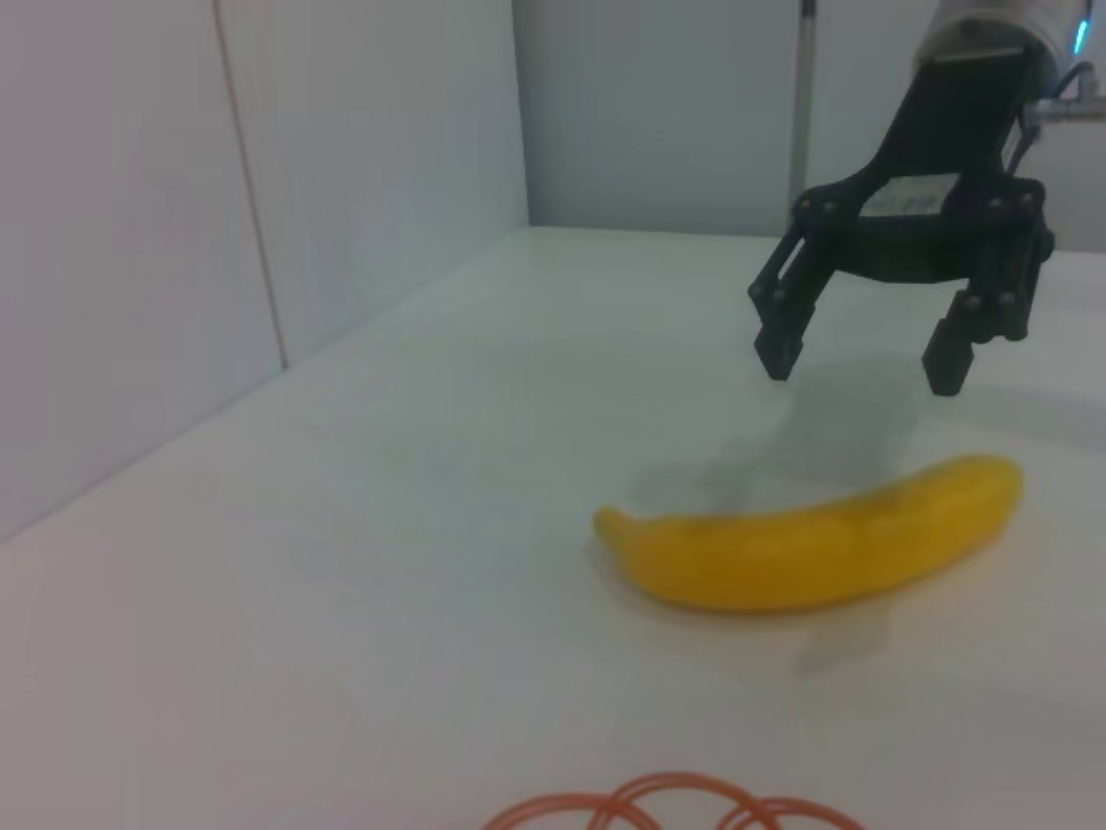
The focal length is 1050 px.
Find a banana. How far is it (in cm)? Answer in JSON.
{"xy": [814, 545], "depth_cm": 39.3}
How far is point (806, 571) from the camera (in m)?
0.390
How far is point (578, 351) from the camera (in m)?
0.649
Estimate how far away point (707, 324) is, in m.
0.677
